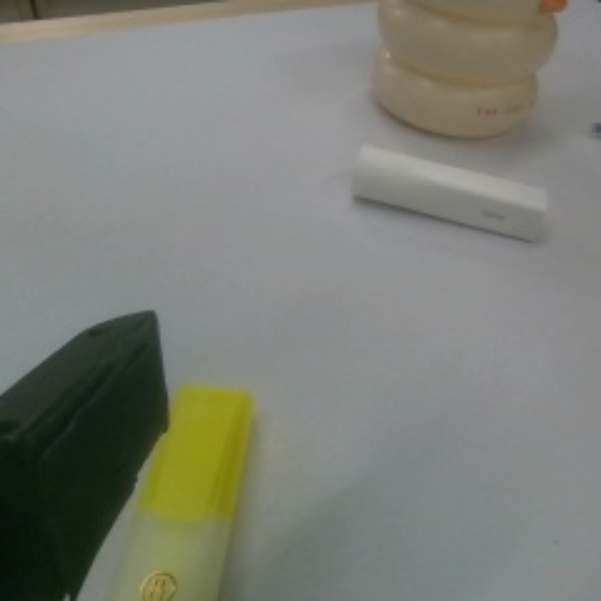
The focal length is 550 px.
- Could you tell me how far apart the yellow highlighter at pixel <174, 559> and the white eraser at pixel <489, 204> really are, in cm? Roughly is fine. Write numbers in words.
- nineteen centimetres
- How much is the width of the white eraser, in cm? Roughly is fine. Write numbers in words.
- two centimetres
- What's the real length of the white eraser, longest dimension, in cm? Roughly is fine. Write numbers in words.
- nine centimetres
- Which has more distance from the camera: the white eraser or the yellow highlighter?
- the white eraser
